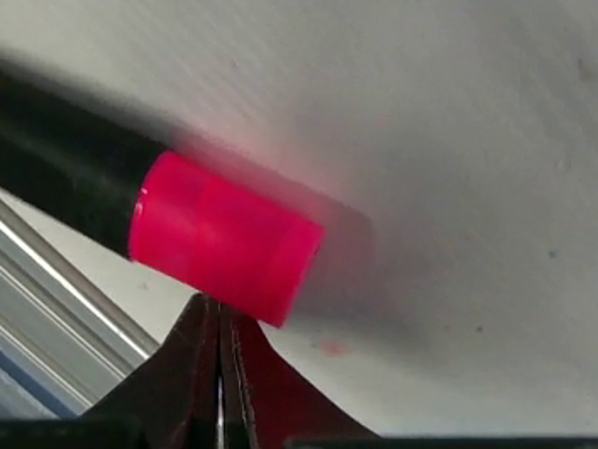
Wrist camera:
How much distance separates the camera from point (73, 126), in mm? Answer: 120 mm.
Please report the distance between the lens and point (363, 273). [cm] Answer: 13.2 cm.
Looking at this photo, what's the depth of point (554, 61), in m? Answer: 0.093 m.
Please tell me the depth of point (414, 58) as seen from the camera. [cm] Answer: 9.9 cm.
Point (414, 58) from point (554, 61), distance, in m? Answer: 0.019 m.
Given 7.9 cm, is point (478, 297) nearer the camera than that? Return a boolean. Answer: False
